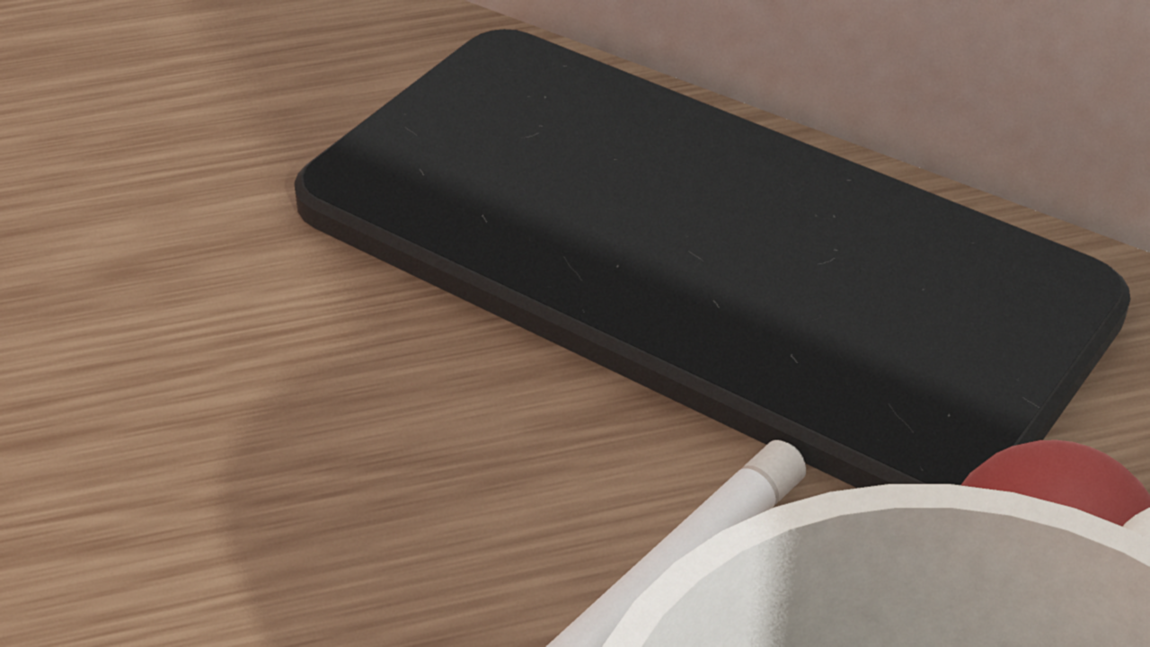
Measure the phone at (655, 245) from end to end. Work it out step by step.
Physical size: about 15.5 cm
Opposite edges: (355, 127), (1064, 408)
Size in the image = sqrt((1064 - 355)^2 + (408 - 127)^2) = 763 px
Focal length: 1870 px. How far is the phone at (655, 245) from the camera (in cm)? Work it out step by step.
Distance = focal length * physical size / size in the image = 1870 * 15.5 / 763 = 38.0 cm
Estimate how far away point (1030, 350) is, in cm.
34.1
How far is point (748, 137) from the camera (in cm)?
38.8
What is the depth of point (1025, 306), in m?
0.350
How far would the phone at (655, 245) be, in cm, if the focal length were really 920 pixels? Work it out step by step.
Distance = focal length * physical size / size in the image = 920 * 15.5 / 763 = 18.7 cm
